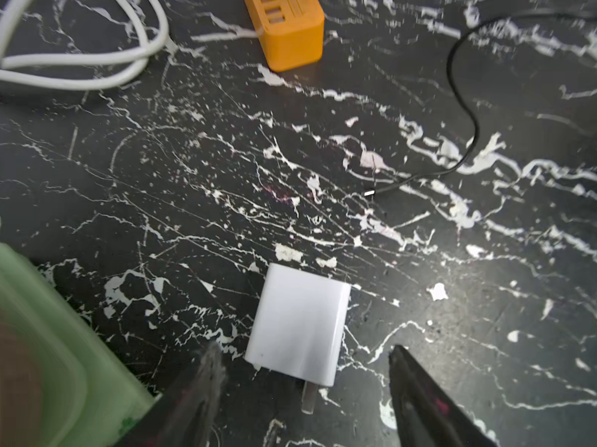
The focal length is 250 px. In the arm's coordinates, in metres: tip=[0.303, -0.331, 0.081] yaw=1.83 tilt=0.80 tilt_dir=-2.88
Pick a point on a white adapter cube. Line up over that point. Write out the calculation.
White adapter cube: at (298, 326)
Spot straight below the gripper: (307, 345)
Error right in the image ≈ -0.005 m
Error up in the image ≈ 0.009 m
Image right, in the arm's axes = (cos(yaw), sin(yaw)) = (cos(1.83), sin(1.83)) = (-0.256, 0.967)
Image up, in the arm's axes = (-sin(yaw), cos(yaw)) = (-0.967, -0.256)
Move = error right × image right + error up × image up = -0.005 × (-0.256, 0.967) + 0.009 × (-0.967, -0.256) = (-0.007, -0.007) m
Target = tip + move = (0.303, -0.331) + (-0.007, -0.007) = (0.296, -0.338) m
Length of the move = √((-0.007)² + (-0.007)²) = 0.010 m
Lined up before moving (within 0.02 m)? 0.010 < 0.02, so yes
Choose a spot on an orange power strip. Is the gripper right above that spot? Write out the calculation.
Orange power strip: at (288, 22)
Spot straight below the gripper: (307, 345)
Error right in the image ≈ -0.013 m
Error up in the image ≈ 0.210 m
Image right, in the arm's axes = (cos(yaw), sin(yaw)) = (cos(1.83), sin(1.83)) = (-0.256, 0.967)
Image up, in the arm's axes = (-sin(yaw), cos(yaw)) = (-0.967, -0.256)
Move = error right × image right + error up × image up = -0.013 × (-0.256, 0.967) + 0.210 × (-0.967, -0.256) = (-0.200, -0.066) m
Target = tip + move = (0.303, -0.331) + (-0.200, -0.066) = (0.103, -0.397) m
Length of the move = √((-0.200)² + (-0.066)²) = 0.211 m
Lined up (within 0.02 m)? 0.211 ≥ 0.02, so no
